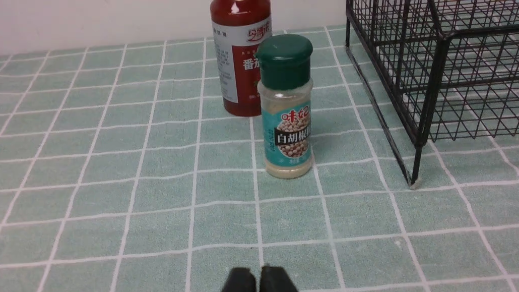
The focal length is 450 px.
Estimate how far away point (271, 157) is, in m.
0.350
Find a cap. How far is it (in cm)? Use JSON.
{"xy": [283, 53], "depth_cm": 29.3}
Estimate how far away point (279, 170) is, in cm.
35.3
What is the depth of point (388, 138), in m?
0.385
